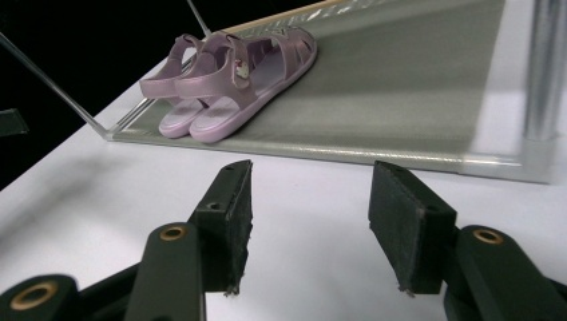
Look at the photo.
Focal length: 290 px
Depth to the point at (286, 43), please. No need to be exact. Use a full sentence.
Answer: The range from the camera to the point at (286, 43) is 286 mm.
What is the depth value of the point at (336, 15)? No need to be exact. Use a full sentence.
Answer: In this image, the depth of the point at (336, 15) is roughly 370 mm.
Please verify whether the lens is less than 100 mm from the point at (78, 252). True or false?
Answer: false
Please determine whether the point at (367, 254) is closer to the camera than the point at (347, 40). True or false?
Answer: true
the point at (185, 170) further than 100 mm from cam
True or false?
Answer: true
Is the point at (173, 139) more than 500 mm from where the picture was taken? True or false?
Answer: false
